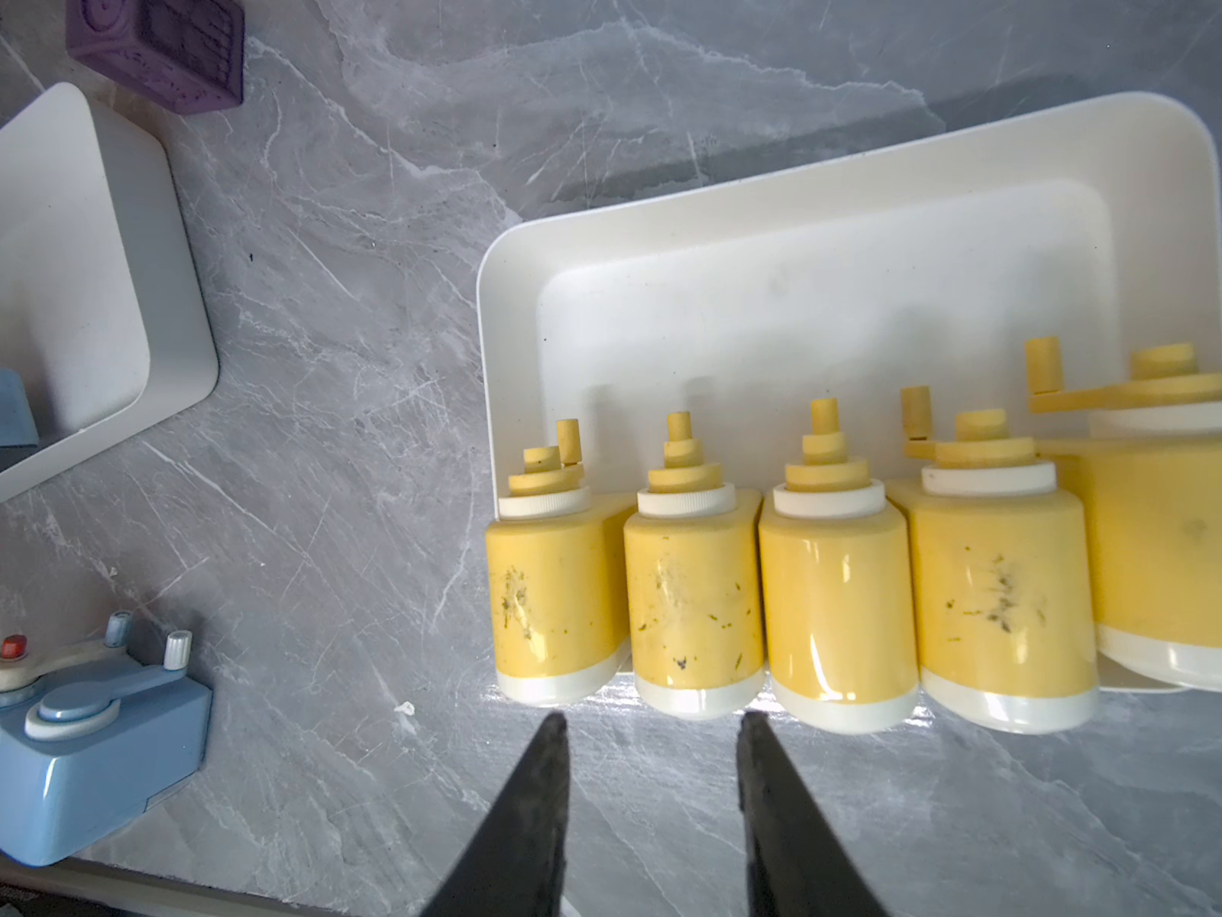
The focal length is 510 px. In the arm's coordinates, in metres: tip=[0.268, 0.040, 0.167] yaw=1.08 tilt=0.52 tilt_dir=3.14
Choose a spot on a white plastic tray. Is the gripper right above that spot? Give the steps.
White plastic tray: pixel (861, 275)
Going straight down, the gripper lands at: (715, 617)
Offset right in the picture ≈ 0.052 m
Offset up in the picture ≈ 0.122 m
Picture right, in the arm's axes = (cos(yaw), sin(yaw)) = (cos(1.08), sin(1.08)) = (0.471, 0.882)
Picture up, in the arm's axes = (-sin(yaw), cos(yaw)) = (-0.882, 0.471)
Move = offset right * picture right + offset up * picture up = 0.052 * (0.471, 0.882) + 0.122 * (-0.882, 0.471) = (-0.083, 0.103) m
New position = tip + move = (0.268, 0.040) + (-0.083, 0.103) = (0.185, 0.143) m
Distance to move = sqrt((-0.083)^2 + 0.103^2) = 0.132 m
Lined up (within 0.02 m)? 0.132 >= 0.02, so no
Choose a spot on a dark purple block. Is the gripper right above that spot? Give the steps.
Dark purple block: pixel (163, 46)
Going straight down, the gripper lands at: (715, 617)
Offset right in the picture ≈ -0.316 m
Offset up in the picture ≈ 0.253 m
Picture right, in the arm's axes = (cos(yaw), sin(yaw)) = (cos(1.08), sin(1.08)) = (0.471, 0.882)
Picture up, in the arm's axes = (-sin(yaw), cos(yaw)) = (-0.882, 0.471)
Move = offset right * picture right + offset up * picture up = -0.316 * (0.471, 0.882) + 0.253 * (-0.882, 0.471) = (-0.372, -0.160) m
New position = tip + move = (0.268, 0.040) + (-0.372, -0.160) = (-0.104, -0.120) m
Distance to move = sqrt((-0.372)^2 + (-0.160)^2) = 0.405 m
Lined up (within 0.02 m)? 0.405 >= 0.02, so no
